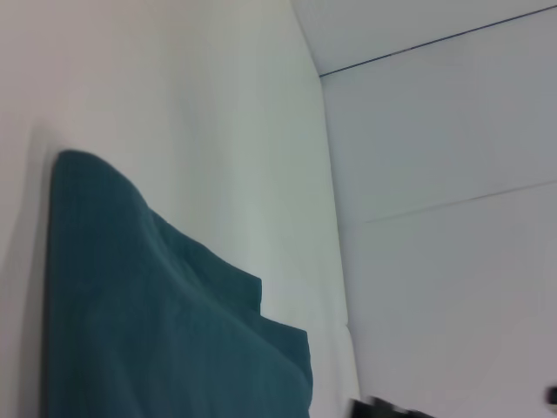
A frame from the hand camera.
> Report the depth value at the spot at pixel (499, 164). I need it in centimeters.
93.9 centimeters
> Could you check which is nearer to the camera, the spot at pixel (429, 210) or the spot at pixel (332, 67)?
the spot at pixel (429, 210)
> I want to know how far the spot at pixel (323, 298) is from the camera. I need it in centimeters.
75.4 centimeters
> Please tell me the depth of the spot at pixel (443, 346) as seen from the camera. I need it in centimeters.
83.7 centimeters
